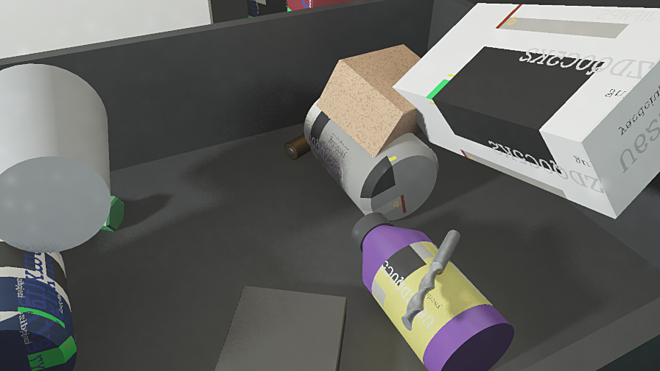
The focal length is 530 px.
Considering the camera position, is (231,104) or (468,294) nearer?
(468,294)

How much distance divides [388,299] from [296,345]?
0.064m

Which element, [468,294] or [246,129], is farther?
[246,129]

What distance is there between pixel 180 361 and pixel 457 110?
23.5cm

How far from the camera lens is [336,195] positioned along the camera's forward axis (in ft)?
1.535

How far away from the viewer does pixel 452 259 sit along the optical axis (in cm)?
40.8

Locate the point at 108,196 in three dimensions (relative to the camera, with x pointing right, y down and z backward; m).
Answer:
(-0.124, 0.006, -0.297)

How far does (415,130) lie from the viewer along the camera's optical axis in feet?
1.423

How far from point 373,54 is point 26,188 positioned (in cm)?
26.2

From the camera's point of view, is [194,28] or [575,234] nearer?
[575,234]

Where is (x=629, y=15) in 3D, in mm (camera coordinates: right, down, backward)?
(163, -93, -288)

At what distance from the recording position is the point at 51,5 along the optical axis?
21.09 inches

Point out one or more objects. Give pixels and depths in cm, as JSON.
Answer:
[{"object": "bottle", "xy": [450, 308], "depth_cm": 30.4}, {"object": "cup", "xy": [51, 159], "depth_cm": 27.3}, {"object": "jar", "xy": [370, 177], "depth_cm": 39.7}]

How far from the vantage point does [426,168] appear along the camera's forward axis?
1.364ft

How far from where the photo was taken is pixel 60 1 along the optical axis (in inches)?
21.09

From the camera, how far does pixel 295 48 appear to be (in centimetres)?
50.9

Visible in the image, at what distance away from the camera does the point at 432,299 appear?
31.1cm

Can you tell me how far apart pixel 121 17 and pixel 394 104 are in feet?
1.140
